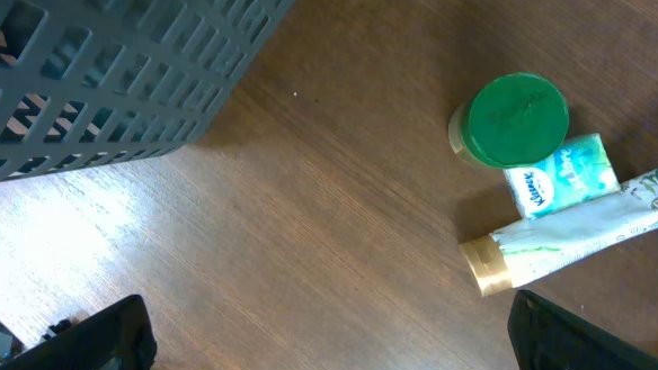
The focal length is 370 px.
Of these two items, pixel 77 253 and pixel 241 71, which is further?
pixel 77 253

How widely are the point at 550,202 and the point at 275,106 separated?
0.860 feet

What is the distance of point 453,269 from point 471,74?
0.597 ft

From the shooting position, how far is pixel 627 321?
32.0 centimetres

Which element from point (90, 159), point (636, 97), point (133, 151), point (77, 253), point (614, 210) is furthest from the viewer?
point (77, 253)

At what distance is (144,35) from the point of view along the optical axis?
18.8 centimetres

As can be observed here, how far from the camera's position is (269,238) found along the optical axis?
1.213 ft

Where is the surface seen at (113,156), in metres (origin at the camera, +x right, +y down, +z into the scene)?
(-0.146, -0.019, 0.248)

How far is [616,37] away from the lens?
0.31 metres

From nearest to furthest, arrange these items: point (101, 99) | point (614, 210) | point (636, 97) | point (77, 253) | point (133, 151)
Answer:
1. point (101, 99)
2. point (133, 151)
3. point (614, 210)
4. point (636, 97)
5. point (77, 253)

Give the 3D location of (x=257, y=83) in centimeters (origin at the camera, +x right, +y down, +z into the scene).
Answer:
(-7.1, -10.1, 36.6)

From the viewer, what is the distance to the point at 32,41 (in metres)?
0.14

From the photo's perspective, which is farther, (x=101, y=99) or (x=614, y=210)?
(x=614, y=210)

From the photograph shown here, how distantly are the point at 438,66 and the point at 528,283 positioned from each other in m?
0.22

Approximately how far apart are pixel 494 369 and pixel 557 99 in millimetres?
251

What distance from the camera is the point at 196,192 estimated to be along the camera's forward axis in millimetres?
380

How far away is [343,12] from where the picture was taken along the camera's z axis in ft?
1.15

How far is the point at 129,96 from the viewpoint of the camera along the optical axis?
21.0 centimetres

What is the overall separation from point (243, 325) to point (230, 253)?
0.249ft

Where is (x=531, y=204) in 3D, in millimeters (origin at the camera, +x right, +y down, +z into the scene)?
(170, 16, 303)

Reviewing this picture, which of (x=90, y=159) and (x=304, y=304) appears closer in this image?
(x=90, y=159)

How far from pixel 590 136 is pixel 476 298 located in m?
0.17

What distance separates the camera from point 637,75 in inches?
12.27
